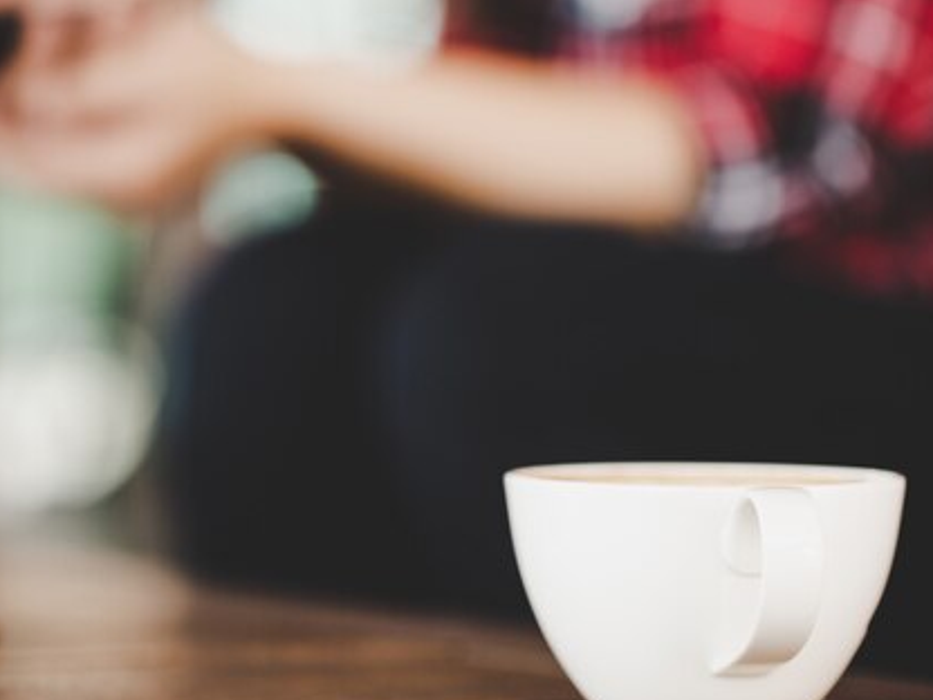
the cup handle overall length	4.9 cm
the cup handle at [768, 582] distance from the white coffee cup at [703, 584]	2.3 cm
